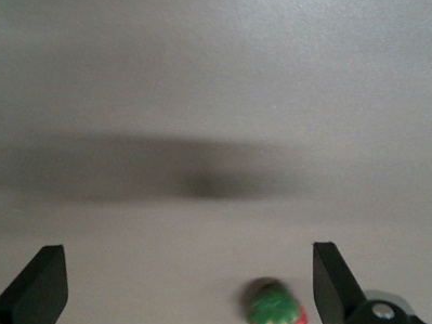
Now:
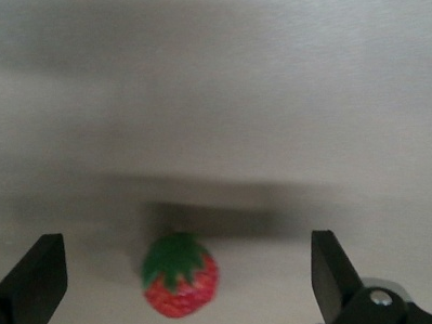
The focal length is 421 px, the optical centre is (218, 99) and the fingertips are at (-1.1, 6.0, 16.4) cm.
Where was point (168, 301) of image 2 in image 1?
out of view
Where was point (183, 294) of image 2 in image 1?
out of view
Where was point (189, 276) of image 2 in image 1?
out of view
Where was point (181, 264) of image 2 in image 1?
[285, 316]
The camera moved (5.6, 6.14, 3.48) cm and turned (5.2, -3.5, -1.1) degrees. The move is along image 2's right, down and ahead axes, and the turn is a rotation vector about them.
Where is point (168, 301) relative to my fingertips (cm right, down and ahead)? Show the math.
Same point in image 1: out of view, so can't triangulate
Depth by eye ≈ 16.7 cm
Right of the camera = (x - centre x) * depth / focal length = (168 - 218) * 16.7 / 421 = -2.0 cm
Down from the camera = (y - centre y) * depth / focal length = (301 - 99) * 16.7 / 421 = 8.0 cm
Offset = (right, down, depth) - fingertips = (-2.0, 8.0, 16.7) - (-1.1, 6.0, 16.4) = (-0.9, 2.0, 0.3) cm
Between the fingers? no
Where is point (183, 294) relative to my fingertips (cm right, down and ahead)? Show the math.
Same point in image 1: out of view, so can't triangulate
Depth by eye ≈ 16.7 cm
Right of the camera = (x - centre x) * depth / focal length = (183 - 218) * 16.7 / 421 = -1.4 cm
Down from the camera = (y - centre y) * depth / focal length = (294 - 99) * 16.7 / 421 = 7.7 cm
Offset = (right, down, depth) - fingertips = (-1.4, 7.7, 16.7) - (-1.1, 6.0, 16.4) = (-0.3, 1.7, 0.3) cm
Between the fingers? no
